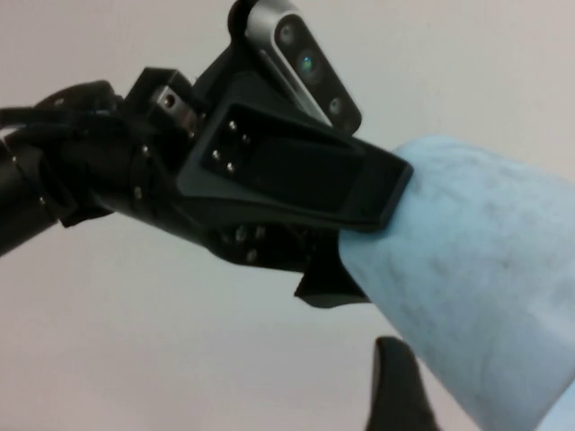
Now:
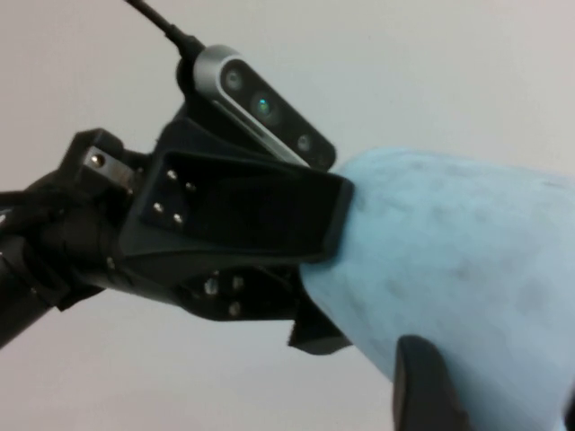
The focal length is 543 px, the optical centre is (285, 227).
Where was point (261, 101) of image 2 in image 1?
moved
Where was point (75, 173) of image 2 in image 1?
moved
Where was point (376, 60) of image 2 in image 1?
[432, 53]
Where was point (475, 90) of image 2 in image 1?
[526, 99]
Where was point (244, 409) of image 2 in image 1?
[241, 377]
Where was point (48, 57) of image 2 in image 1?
out of view
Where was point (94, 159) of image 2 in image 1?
moved
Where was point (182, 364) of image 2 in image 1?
[188, 323]
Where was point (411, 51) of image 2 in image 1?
[468, 49]
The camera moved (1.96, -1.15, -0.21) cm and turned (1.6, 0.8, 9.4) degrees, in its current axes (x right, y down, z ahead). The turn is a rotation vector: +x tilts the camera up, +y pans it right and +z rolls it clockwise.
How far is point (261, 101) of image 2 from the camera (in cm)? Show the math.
Match in image 1: it moved, so can't triangulate
Estimated depth: about 26.3 cm
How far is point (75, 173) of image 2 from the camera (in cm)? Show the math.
Match in image 1: it moved, so can't triangulate
Estimated depth: about 18.9 cm
